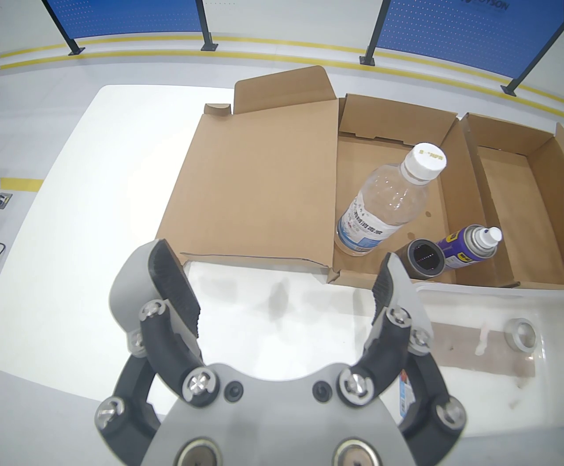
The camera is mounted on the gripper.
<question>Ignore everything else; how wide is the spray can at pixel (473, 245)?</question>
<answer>4.3 cm.</answer>
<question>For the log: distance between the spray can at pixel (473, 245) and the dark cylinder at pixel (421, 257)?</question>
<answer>5.6 cm.</answer>
